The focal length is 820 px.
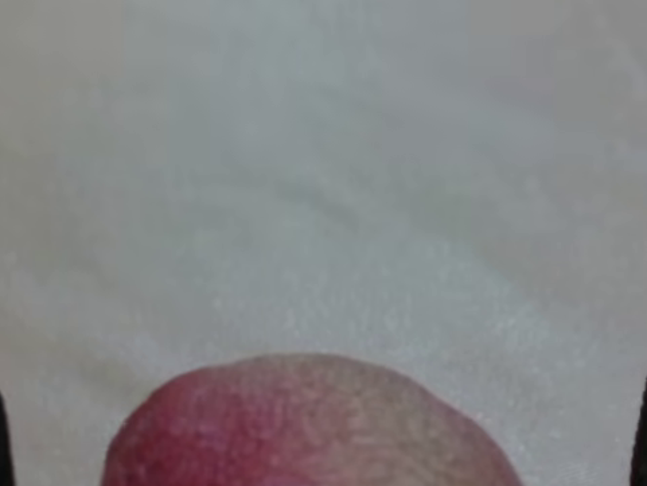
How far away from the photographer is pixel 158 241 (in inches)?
7.01

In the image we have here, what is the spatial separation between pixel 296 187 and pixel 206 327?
0.04 m

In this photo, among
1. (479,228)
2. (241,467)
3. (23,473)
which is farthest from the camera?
(479,228)

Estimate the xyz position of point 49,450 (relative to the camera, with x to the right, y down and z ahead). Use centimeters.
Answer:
(-5.5, 4.1, 16.4)

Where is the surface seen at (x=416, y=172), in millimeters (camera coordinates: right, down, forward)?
(21, -16, 189)

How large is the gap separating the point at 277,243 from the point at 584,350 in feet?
0.23

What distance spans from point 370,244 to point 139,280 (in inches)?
2.02

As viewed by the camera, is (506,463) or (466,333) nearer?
(506,463)

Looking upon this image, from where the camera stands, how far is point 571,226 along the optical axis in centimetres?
18.8

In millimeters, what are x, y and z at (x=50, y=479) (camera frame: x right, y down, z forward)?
(-54, 47, 162)

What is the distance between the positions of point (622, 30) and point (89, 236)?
5.38 inches

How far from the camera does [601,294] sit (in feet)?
0.60

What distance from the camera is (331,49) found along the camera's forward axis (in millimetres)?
196

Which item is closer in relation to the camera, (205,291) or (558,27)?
(205,291)

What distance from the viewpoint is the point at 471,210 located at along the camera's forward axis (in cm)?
18.7

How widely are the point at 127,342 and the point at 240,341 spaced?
0.077 ft

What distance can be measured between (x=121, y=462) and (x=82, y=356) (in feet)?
0.18

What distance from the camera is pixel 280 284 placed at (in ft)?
0.58

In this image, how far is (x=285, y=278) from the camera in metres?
0.18

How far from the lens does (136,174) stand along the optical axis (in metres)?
0.18

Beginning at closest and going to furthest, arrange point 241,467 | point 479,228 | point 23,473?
point 241,467 → point 23,473 → point 479,228

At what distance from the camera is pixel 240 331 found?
174 millimetres

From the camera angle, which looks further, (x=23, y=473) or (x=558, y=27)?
(x=558, y=27)
